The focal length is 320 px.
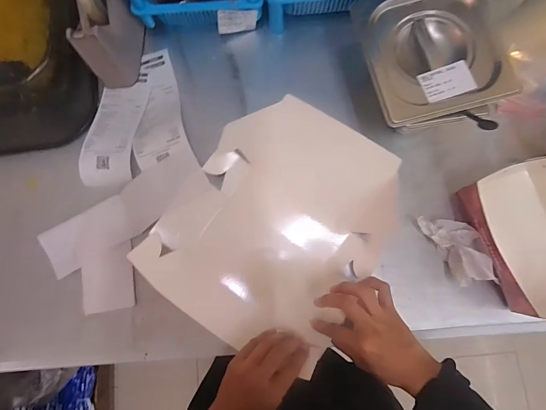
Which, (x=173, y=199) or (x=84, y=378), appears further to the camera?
(x=84, y=378)

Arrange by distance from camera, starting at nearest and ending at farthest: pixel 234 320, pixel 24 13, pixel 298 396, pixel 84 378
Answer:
pixel 298 396 < pixel 234 320 < pixel 24 13 < pixel 84 378

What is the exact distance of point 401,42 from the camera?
0.412 metres

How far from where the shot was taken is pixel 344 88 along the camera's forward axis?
50.2 cm

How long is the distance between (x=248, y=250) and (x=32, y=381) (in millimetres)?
834

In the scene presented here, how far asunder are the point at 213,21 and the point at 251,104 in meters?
0.140

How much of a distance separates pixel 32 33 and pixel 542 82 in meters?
0.778

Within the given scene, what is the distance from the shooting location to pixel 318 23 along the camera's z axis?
0.528 m

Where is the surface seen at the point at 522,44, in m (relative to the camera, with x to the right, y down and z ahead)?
(0.486, -0.313, 0.624)

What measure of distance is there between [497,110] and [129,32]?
1.860 ft

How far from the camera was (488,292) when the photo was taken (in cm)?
43.5

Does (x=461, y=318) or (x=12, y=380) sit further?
(x=12, y=380)

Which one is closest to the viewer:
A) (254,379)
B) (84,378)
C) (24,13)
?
(254,379)

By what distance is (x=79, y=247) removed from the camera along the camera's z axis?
1.508 ft

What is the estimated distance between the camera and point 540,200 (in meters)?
0.453

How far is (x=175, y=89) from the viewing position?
0.507m

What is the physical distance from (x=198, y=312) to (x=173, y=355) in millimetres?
72

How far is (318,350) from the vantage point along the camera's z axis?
0.405 meters

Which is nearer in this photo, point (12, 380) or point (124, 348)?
point (124, 348)

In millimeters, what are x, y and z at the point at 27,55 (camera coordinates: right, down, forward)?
(-376, -228, 490)

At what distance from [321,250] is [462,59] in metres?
0.298

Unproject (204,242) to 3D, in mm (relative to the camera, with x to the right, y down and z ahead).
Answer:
(-99, 54, 460)

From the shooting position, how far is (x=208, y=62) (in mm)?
511
